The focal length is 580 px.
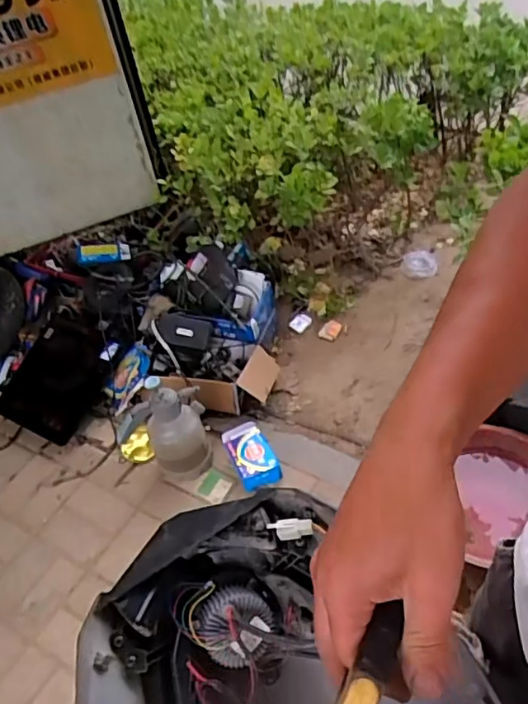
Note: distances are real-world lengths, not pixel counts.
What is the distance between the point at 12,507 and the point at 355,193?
183.1cm

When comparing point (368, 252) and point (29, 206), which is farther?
point (368, 252)

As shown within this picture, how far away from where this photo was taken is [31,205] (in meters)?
1.783

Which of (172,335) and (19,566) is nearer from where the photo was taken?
(19,566)

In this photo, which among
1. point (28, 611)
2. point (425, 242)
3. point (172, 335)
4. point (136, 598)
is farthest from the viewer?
point (425, 242)

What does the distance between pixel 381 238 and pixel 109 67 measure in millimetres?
1176

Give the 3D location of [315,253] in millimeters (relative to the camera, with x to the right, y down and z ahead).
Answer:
(204, -380, 2297)

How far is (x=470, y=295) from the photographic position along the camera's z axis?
32.4 cm

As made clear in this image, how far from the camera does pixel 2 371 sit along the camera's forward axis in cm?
194.3

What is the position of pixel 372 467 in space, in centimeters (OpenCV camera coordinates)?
(5.4, 5.8, 28.4)

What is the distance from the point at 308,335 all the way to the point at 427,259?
59.8cm

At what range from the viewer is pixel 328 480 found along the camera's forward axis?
1537 millimetres

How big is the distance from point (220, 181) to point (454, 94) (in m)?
1.215

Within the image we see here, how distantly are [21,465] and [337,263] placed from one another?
1323 mm

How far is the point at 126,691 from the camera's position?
431 millimetres

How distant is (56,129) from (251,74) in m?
1.152

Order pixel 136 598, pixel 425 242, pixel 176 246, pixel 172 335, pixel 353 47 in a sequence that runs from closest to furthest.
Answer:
1. pixel 136 598
2. pixel 172 335
3. pixel 176 246
4. pixel 425 242
5. pixel 353 47

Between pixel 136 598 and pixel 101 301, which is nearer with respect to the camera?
pixel 136 598

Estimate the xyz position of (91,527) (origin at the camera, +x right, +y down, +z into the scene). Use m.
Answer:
(-0.454, 0.466, 1.516)

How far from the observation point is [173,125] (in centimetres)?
206.4

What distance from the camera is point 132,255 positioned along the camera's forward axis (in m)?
2.057

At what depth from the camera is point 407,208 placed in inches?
100.03

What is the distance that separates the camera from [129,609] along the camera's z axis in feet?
1.512
